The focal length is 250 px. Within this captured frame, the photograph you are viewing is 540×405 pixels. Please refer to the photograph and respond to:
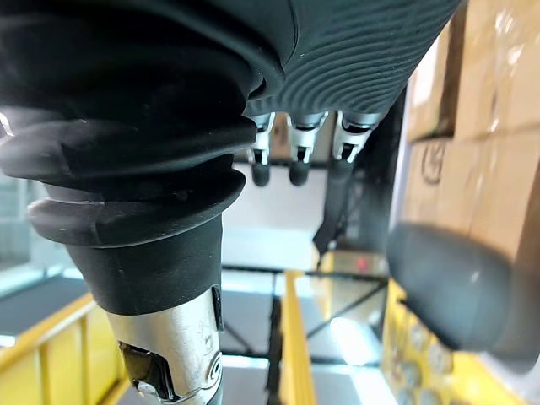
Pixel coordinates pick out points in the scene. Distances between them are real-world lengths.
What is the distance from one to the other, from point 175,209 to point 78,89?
0.029 metres

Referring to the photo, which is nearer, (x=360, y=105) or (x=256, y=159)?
(x=360, y=105)

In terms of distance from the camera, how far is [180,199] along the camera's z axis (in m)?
0.061

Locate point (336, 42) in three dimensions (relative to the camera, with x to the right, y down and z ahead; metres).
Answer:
(0.018, -0.042, 0.063)

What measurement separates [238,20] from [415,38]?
48 mm

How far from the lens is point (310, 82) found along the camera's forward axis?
78mm

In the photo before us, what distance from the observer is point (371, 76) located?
7.9 cm

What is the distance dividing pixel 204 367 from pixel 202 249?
49mm

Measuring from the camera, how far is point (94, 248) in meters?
0.064

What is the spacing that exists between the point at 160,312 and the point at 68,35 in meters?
0.071

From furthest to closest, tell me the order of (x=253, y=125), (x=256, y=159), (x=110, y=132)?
1. (x=256, y=159)
2. (x=253, y=125)
3. (x=110, y=132)

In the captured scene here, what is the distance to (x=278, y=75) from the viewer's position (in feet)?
0.210

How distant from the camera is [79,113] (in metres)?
0.046

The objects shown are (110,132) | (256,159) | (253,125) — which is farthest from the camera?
(256,159)

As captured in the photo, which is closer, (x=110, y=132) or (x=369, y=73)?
(x=110, y=132)

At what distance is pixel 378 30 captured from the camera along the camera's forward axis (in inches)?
2.39

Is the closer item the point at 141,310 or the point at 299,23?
the point at 299,23

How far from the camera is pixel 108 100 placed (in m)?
0.045

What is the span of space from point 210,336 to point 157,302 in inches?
1.06

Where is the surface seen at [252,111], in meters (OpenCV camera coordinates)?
(-0.004, -0.036, 0.091)

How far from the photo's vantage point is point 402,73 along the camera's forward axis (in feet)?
0.261

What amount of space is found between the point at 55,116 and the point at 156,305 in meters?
0.056

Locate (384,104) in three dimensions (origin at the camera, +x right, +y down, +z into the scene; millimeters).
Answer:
(46, -41, 96)
